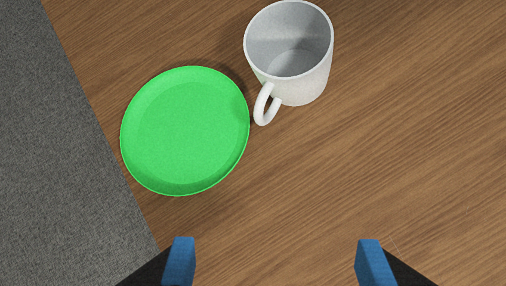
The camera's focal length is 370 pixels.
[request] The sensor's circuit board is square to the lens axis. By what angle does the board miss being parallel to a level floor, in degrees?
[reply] 20°
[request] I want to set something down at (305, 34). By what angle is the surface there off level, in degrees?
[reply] 84°
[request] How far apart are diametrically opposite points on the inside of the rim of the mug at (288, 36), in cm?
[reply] 8 centimeters
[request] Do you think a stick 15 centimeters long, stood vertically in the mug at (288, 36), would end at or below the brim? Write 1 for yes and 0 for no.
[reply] 0
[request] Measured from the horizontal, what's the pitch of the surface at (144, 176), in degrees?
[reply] 32°
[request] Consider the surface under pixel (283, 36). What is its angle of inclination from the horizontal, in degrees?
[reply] 84°
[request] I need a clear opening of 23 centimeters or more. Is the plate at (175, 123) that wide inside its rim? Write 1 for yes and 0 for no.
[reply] 0
